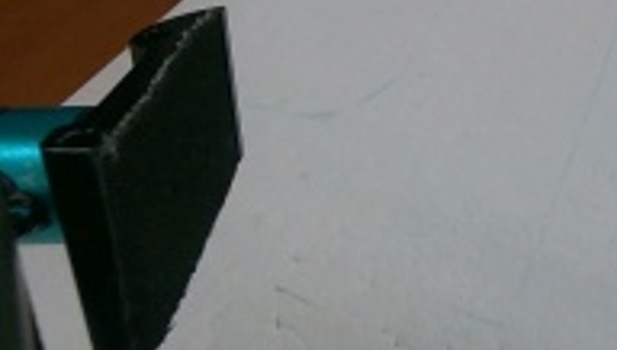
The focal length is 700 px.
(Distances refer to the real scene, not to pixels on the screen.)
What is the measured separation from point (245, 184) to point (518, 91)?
101 millimetres

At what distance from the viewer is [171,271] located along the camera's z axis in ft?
0.307

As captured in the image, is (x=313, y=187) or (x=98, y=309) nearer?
(x=98, y=309)

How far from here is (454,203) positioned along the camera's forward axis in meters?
0.217

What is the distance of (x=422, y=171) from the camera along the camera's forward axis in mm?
228

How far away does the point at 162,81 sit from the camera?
91 millimetres

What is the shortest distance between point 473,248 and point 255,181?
77 mm

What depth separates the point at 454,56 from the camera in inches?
10.40

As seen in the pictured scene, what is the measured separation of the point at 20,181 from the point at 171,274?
2.1cm

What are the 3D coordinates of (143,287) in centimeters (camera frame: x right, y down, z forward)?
(-1.8, 1.3, 8.7)

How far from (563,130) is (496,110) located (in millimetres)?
25

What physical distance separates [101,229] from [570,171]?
17.1 cm

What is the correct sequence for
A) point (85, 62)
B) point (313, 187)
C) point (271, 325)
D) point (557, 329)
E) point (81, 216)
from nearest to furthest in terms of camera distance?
point (81, 216) < point (557, 329) < point (271, 325) < point (313, 187) < point (85, 62)

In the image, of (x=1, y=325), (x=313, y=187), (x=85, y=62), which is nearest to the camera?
(x=1, y=325)

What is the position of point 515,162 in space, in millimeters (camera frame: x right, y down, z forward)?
(68, -4, 222)

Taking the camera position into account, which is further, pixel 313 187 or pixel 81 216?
pixel 313 187

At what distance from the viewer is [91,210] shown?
0.263 ft

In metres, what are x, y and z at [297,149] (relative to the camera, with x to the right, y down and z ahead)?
(-0.003, -0.009, 0.247)

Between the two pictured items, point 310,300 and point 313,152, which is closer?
point 310,300

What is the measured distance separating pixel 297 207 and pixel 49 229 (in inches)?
5.72

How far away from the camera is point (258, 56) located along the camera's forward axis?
0.287 metres

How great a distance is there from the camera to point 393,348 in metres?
0.190

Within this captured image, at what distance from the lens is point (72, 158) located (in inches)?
3.09
